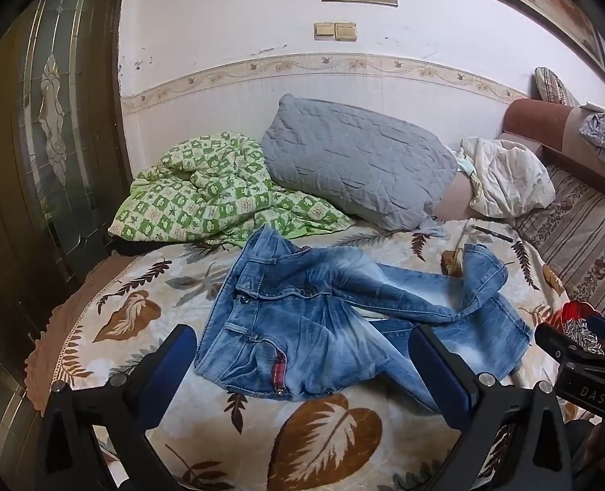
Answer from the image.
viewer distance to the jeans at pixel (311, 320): 13.8 inches
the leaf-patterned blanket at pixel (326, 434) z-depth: 8.9 inches
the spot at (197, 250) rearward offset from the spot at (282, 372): 12.7 inches
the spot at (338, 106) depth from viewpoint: 28.3 inches
